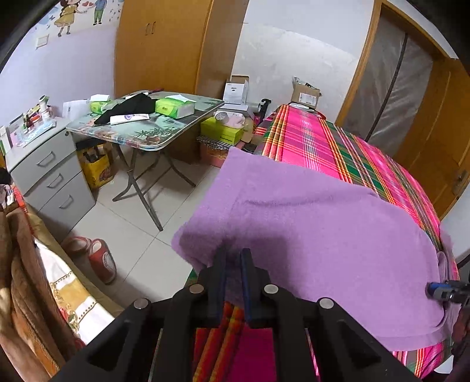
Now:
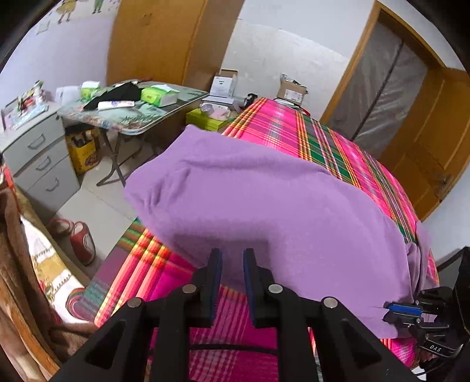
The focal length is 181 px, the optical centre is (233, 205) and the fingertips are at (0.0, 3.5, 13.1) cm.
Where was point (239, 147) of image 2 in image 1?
[299, 175]
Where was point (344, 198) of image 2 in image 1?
[392, 220]
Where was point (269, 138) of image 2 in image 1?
[307, 155]
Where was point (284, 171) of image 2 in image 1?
[344, 201]
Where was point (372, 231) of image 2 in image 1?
[412, 247]
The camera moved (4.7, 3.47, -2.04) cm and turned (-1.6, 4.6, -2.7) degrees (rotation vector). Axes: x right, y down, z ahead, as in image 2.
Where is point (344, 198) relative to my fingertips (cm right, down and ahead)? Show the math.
Same point in image 1: (392, 220)
Lens distortion: too large to triangulate
Depth ≈ 20.8 cm
Right of the camera ≈ 14.7 cm
Down from the camera ≈ -1.0 cm
Offset = (right, down, depth) − fingertips = (14.7, -1.0, 20.8) − (0.0, 3.5, 13.1) = (14.7, -4.5, 7.7) cm
Between the fingers? no
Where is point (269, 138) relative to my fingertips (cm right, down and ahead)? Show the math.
Same point in image 1: (307, 155)
Lens distortion: too large to triangulate
Depth ≈ 33.0 cm
Right of the camera ≈ 6.9 cm
Down from the camera ≈ -13.0 cm
Offset = (right, down, depth) − fingertips = (6.9, -13.0, 33.0) − (0.0, 3.5, 13.1) = (6.9, -16.5, 19.9) cm
Between the fingers? no
